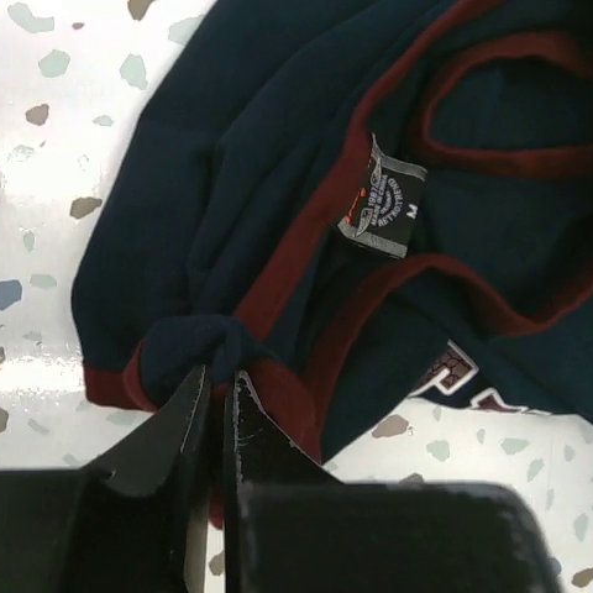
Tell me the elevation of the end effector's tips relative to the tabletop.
90 millimetres

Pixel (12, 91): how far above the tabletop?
0 millimetres

